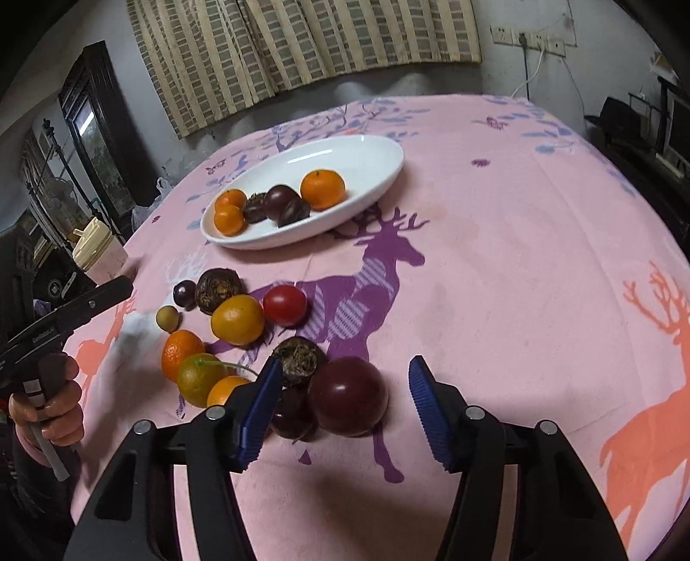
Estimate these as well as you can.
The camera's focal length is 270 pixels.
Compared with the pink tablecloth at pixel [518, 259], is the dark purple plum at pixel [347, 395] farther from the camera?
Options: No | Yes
No
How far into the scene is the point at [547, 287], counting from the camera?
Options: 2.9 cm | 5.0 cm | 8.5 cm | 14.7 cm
14.7 cm
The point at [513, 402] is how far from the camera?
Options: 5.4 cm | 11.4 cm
11.4 cm
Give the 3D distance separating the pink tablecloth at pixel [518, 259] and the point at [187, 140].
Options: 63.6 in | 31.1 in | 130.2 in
63.6 in
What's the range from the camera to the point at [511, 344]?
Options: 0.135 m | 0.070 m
0.135 m
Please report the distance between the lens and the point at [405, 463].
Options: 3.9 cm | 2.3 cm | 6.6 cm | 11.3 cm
11.3 cm
